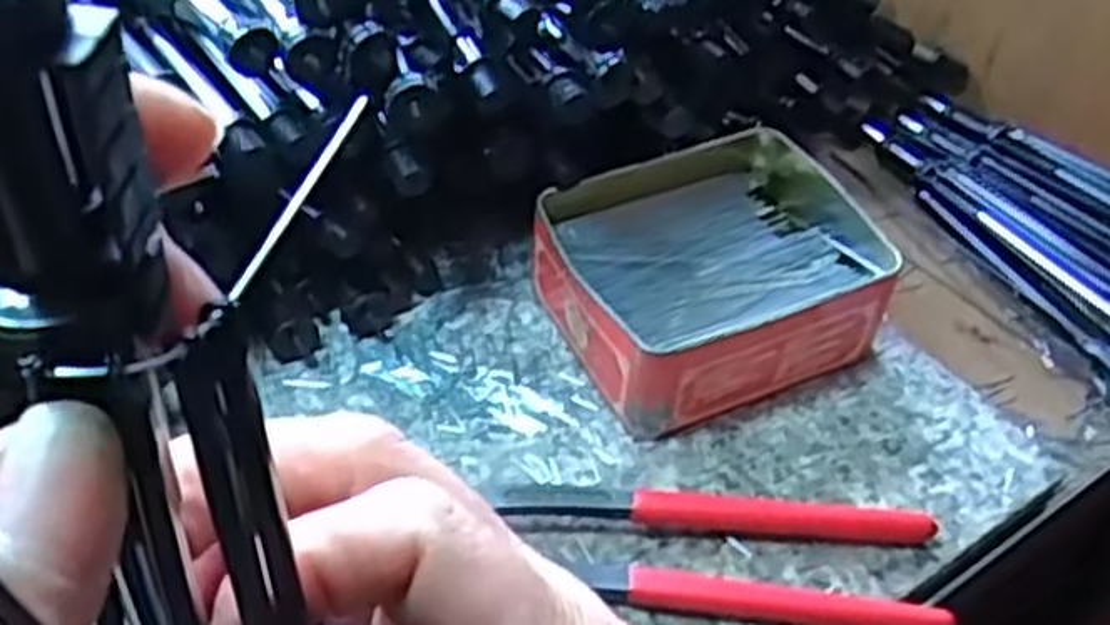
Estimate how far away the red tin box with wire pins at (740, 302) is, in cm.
46.3
